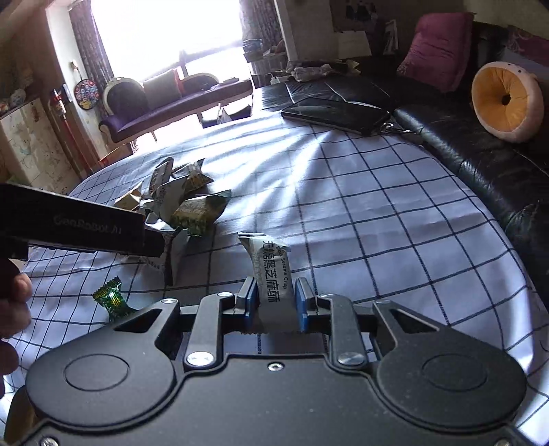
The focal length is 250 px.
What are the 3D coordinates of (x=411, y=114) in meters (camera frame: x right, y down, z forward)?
(0.589, -0.478, 0.948)

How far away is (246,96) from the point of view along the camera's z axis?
234.2 centimetres

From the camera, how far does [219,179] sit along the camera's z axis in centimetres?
30.4

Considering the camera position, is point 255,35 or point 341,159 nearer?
point 341,159

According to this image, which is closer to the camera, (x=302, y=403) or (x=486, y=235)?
(x=302, y=403)

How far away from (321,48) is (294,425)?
228.2 cm

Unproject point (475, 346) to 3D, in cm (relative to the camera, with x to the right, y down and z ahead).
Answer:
(5.5, 3.4, 4.9)

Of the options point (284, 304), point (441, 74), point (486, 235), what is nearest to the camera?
point (284, 304)

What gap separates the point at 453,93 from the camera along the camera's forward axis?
1.082m

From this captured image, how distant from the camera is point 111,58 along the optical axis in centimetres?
205.1

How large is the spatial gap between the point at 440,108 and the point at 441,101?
128mm

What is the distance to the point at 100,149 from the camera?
214.4 centimetres

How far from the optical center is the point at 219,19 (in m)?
2.052

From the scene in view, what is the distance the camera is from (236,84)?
223.8 centimetres

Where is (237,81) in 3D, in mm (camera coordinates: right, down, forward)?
(-406, -1417, 2271)

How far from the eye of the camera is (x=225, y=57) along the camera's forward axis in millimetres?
2390

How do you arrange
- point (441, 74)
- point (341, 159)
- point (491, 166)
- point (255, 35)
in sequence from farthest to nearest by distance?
point (255, 35) > point (441, 74) > point (491, 166) > point (341, 159)

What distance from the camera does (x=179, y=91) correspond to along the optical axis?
2333mm

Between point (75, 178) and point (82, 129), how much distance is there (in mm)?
575

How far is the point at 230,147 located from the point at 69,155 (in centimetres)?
278.6

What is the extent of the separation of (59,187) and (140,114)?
1.198m

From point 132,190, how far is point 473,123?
1173 mm
